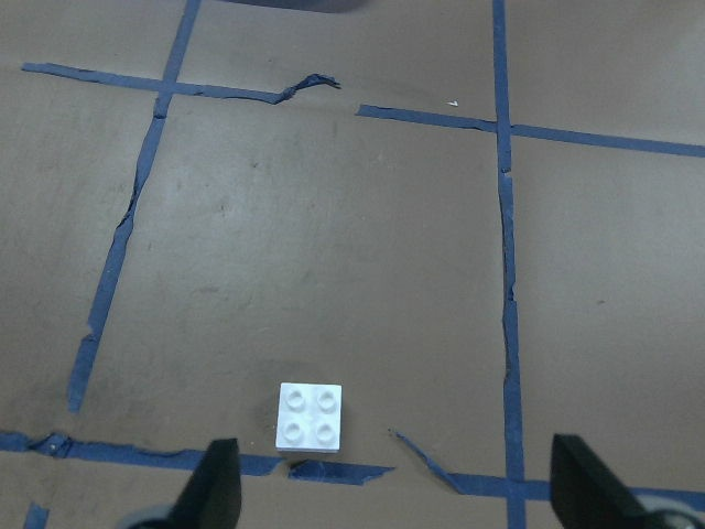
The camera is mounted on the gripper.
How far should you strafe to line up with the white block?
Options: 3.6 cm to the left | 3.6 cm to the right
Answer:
3.6 cm to the left
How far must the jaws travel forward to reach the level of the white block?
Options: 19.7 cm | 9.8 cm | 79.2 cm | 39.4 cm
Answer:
9.8 cm
